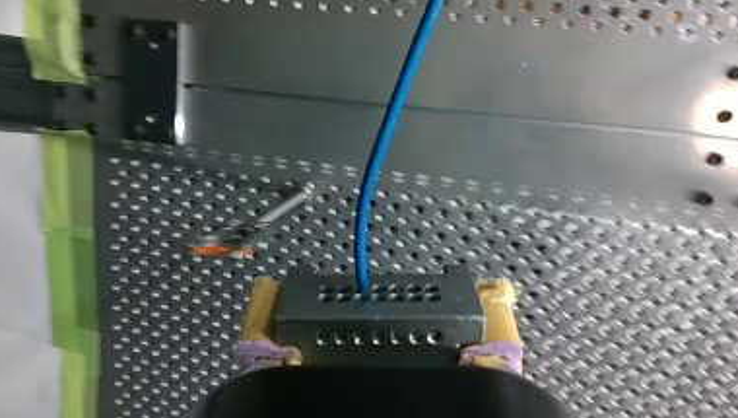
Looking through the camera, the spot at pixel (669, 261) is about 0.448 metres away.
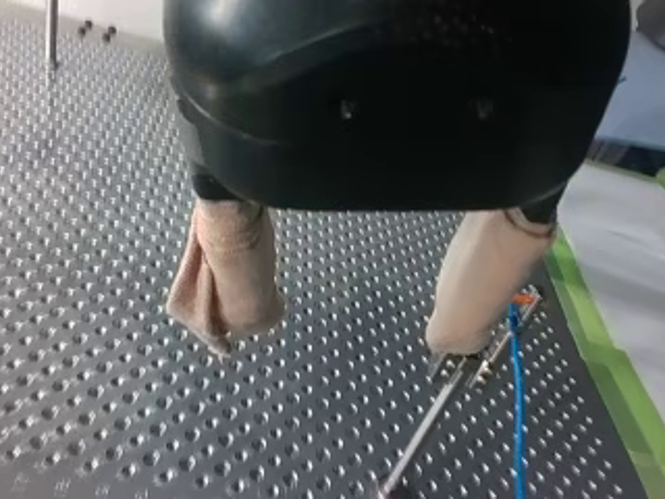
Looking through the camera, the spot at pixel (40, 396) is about 0.366 metres away.
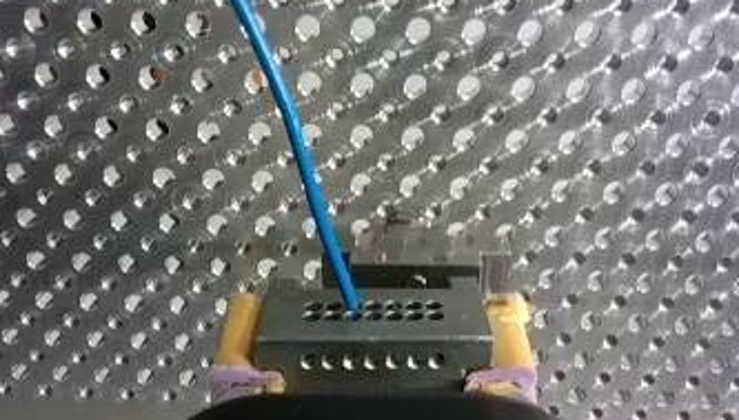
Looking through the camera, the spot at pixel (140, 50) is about 0.260 metres away.
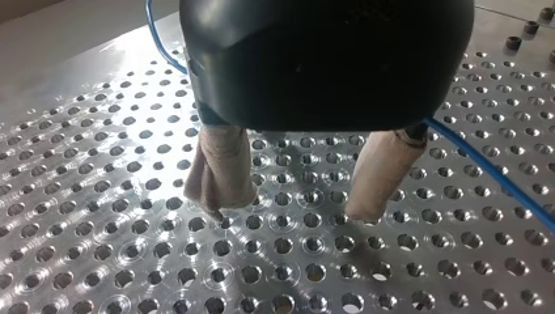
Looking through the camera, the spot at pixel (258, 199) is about 0.206 metres away.
